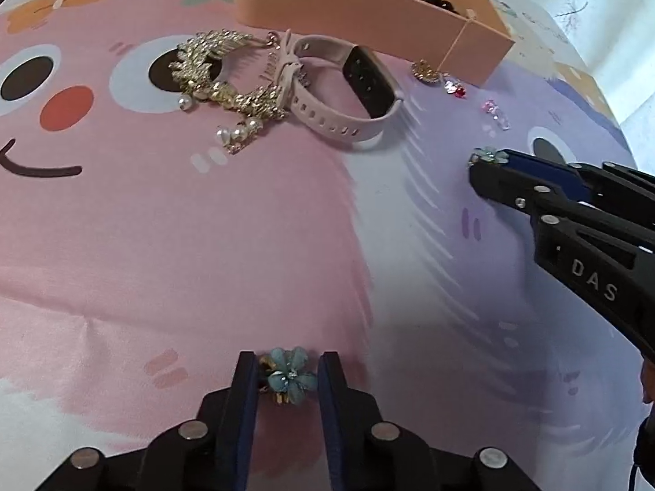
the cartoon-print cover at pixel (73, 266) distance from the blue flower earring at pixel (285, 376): 0.099 m.
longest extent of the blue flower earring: 0.022 m.
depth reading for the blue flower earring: 0.124 m.
